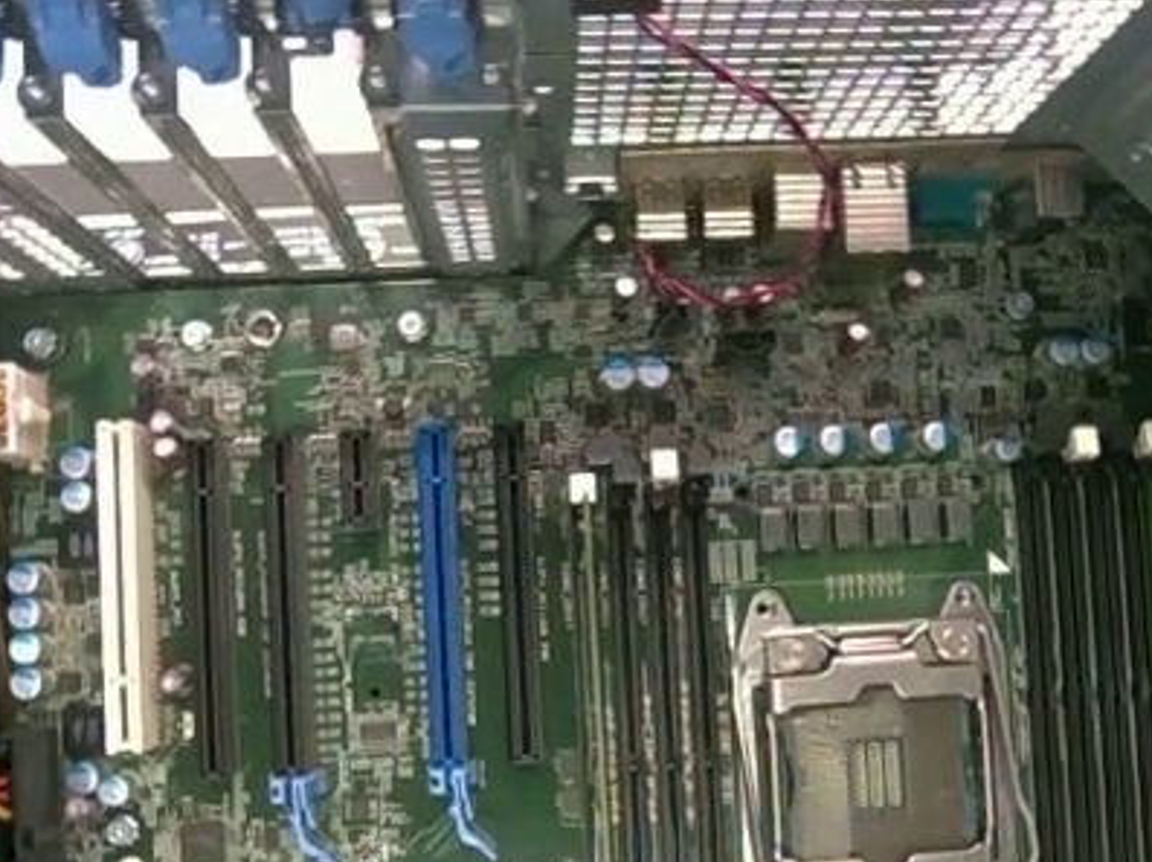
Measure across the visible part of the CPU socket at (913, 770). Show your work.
True size ≈ 7.6 cm
Opposite edges: (745, 783), (1014, 763)
Size in the image = √((1014 − 745)² + (783 − 763)²) = 270 px
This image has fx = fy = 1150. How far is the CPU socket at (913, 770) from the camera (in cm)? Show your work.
Depth = focal length × true size ÷ size in the image = 1150 × 7.6 ÷ 270 = 32.4 cm
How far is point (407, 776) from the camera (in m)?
0.310
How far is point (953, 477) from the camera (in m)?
0.323
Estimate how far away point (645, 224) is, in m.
0.306
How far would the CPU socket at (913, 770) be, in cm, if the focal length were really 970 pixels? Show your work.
Depth = focal length × true size ÷ size in the image = 970 × 7.6 ÷ 270 = 27.3 cm
